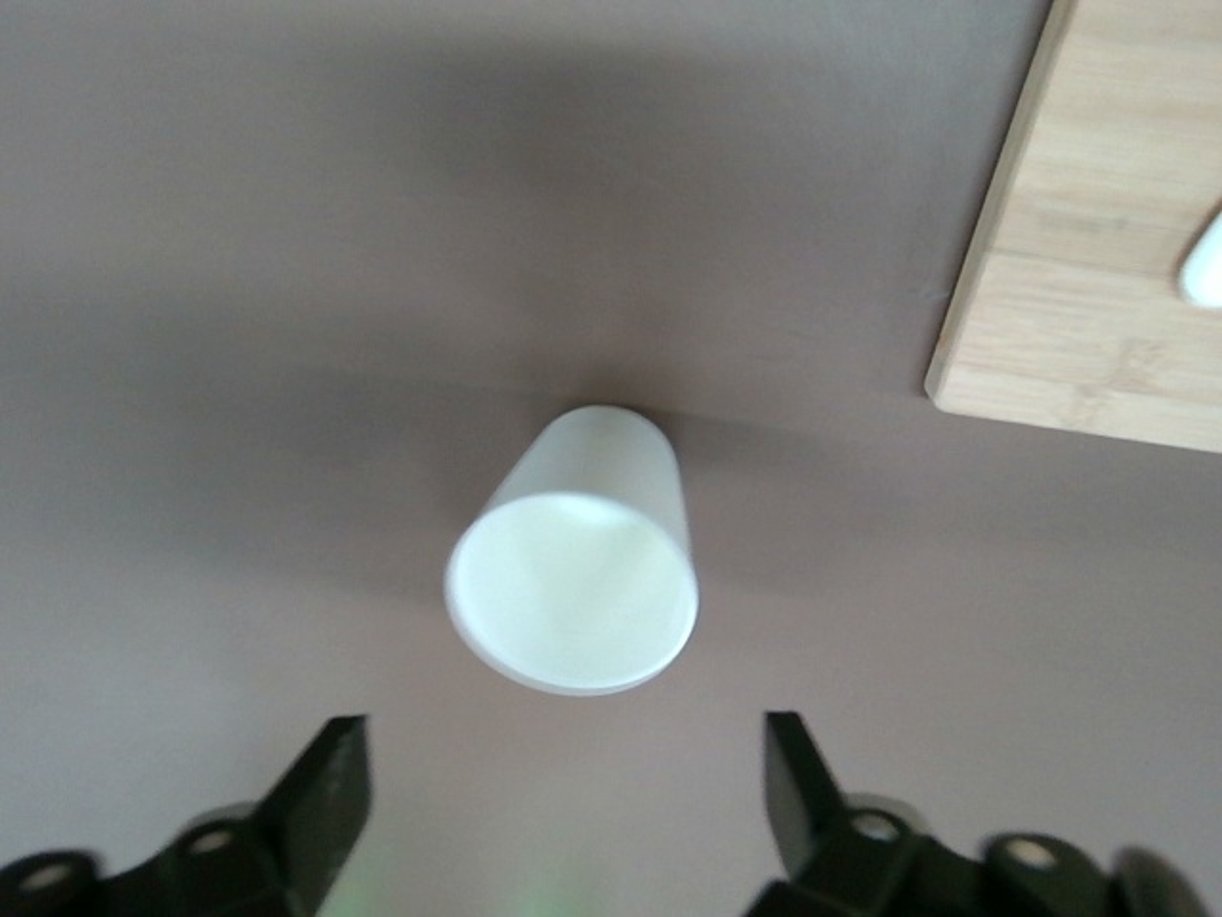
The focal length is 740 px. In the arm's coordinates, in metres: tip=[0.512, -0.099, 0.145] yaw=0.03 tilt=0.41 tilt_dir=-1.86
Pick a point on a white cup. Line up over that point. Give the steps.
White cup: at (562, 629)
Going straight down, the gripper lands at: (632, 443)
Offset right in the image ≈ -0.016 m
Offset up in the image ≈ -0.039 m
Image right, in the arm's axes = (cos(yaw), sin(yaw)) = (cos(0.03), sin(0.03)) = (1.000, 0.030)
Image up, in the arm's axes = (-sin(yaw), cos(yaw)) = (-0.030, 1.000)
Move = offset right × image right + offset up × image up = -0.016 × (1.000, 0.030) + (-0.039) × (-0.030, 1.000) = (-0.015, -0.039) m
New position = tip + move = (0.512, -0.099) + (-0.015, -0.039) = (0.497, -0.138) m
Length of the move = √((-0.015)² + (-0.039)²) = 0.042 m
Lined up to begin with (within 0.02 m)? 0.042 ≥ 0.02, so no
